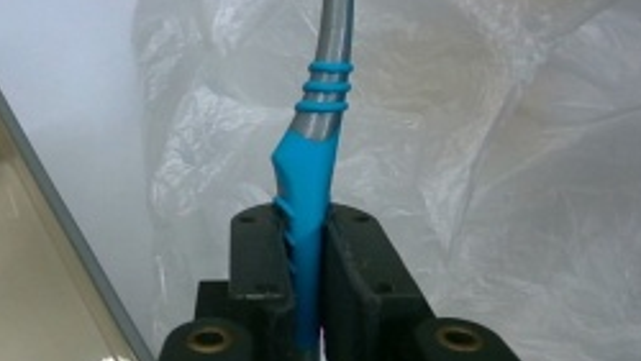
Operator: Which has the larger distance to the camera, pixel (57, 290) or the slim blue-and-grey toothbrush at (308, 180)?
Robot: pixel (57, 290)
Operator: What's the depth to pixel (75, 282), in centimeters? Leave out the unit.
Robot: 25
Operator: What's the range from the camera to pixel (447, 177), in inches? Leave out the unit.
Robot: 7
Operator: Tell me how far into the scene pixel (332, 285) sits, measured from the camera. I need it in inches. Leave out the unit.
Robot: 4
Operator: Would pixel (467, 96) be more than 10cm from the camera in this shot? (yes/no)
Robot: Yes.
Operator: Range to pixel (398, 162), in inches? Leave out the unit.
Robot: 7
